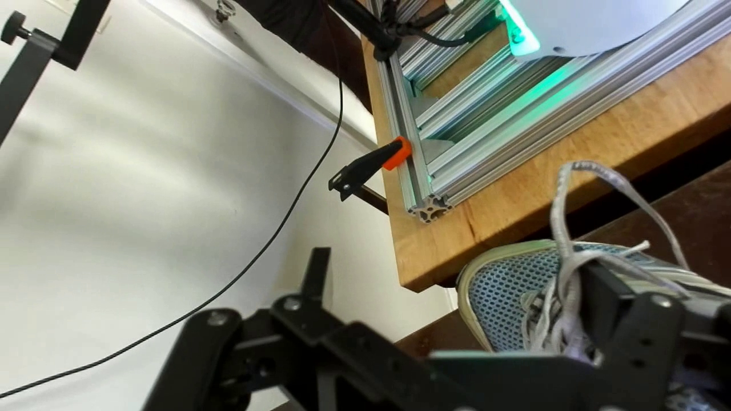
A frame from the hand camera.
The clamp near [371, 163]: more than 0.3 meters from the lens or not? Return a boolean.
True
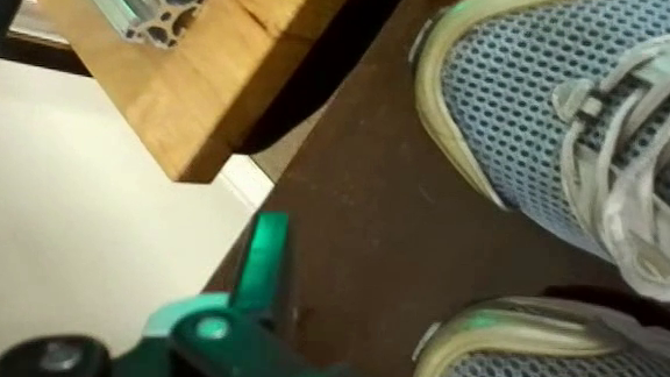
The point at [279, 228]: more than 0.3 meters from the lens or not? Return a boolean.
False
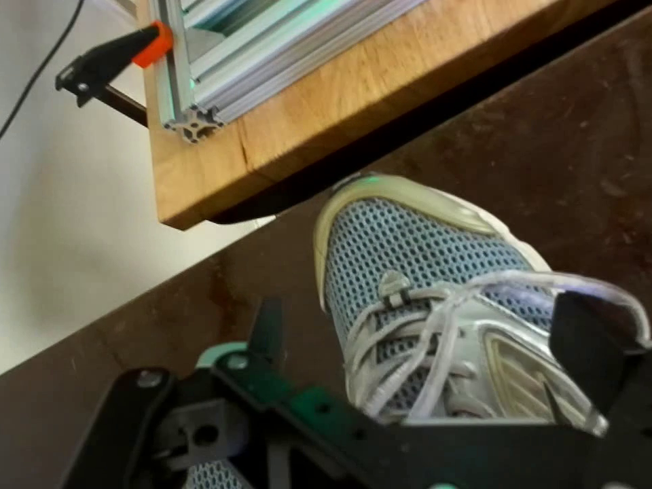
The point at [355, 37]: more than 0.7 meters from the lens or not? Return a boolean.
False
